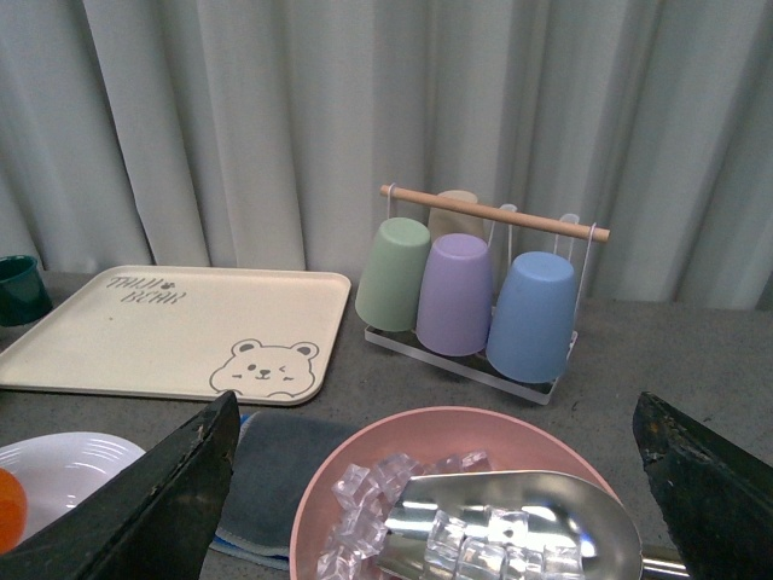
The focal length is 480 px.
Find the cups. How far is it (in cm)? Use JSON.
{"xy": [458, 296], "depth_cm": 45.6}
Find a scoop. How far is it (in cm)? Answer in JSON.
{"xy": [568, 493], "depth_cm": 28.8}
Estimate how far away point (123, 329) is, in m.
0.618
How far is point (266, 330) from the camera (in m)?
0.617
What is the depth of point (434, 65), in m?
0.587
